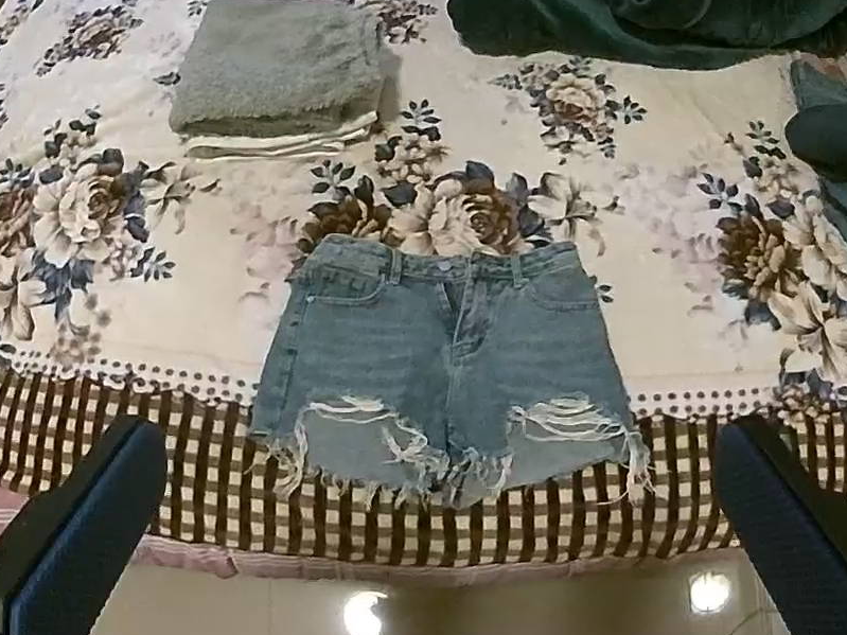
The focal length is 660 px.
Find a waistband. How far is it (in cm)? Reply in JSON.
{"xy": [365, 256], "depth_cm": 83.5}
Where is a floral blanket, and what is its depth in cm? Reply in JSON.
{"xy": [58, 275], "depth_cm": 83.0}
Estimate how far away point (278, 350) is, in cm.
77.1
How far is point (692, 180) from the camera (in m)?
0.93
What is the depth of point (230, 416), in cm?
72.7
